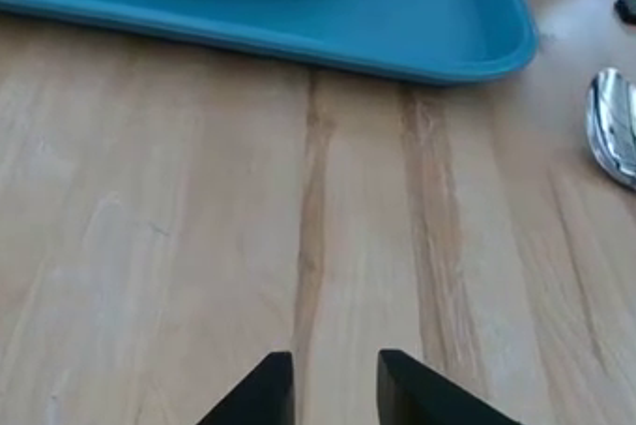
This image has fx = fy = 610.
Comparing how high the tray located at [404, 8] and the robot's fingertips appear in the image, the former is higher.
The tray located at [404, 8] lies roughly 319 mm from the fingertips.
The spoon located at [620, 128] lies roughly 265 mm from the fingertips.
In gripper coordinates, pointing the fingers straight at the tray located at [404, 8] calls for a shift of 68 mm to the right and 77 mm up.
